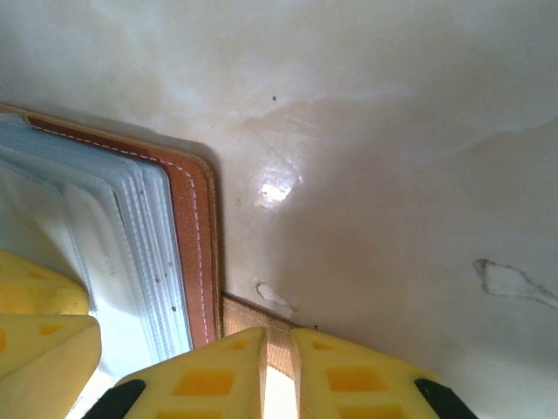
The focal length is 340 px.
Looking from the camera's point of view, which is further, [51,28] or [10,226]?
[10,226]

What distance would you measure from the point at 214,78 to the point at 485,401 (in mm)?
90

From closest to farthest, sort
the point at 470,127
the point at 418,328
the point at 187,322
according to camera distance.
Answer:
the point at 470,127
the point at 418,328
the point at 187,322

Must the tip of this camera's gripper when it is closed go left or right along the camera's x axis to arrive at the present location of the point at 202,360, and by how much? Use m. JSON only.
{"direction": "left", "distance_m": 0.016}

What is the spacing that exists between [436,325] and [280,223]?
0.04m

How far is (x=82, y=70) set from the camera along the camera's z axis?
0.257 feet

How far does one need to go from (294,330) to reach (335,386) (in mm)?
17

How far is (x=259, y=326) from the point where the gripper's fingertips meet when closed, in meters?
0.008

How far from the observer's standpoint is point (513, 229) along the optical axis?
55mm

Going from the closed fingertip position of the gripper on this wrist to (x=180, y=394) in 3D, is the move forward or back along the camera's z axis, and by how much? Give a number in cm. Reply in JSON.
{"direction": "back", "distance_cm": 3.1}

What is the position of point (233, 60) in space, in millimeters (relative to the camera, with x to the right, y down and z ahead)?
(-8, -28, 62)

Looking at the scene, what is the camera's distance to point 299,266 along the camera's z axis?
0.08 m

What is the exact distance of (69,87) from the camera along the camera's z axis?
0.273 ft

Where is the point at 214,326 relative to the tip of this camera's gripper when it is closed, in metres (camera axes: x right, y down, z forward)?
(-0.019, -0.002, 0.007)

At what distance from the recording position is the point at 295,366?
0.09 m

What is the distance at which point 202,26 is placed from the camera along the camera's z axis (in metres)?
0.06

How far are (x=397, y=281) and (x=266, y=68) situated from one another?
4.8 cm

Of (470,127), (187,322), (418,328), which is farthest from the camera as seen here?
(187,322)

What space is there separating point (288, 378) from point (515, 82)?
9.5cm

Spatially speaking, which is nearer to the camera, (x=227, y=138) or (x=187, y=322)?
(x=227, y=138)

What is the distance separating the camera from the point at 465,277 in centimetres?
6.3

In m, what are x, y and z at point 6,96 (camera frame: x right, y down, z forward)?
(-0.077, -0.033, 0.095)

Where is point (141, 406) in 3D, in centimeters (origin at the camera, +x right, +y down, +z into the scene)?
(-2.3, 3.2, 5.6)

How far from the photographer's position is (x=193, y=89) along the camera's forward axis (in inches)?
2.68

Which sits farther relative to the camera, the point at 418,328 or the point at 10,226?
the point at 10,226

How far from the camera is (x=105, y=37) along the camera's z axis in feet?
0.23
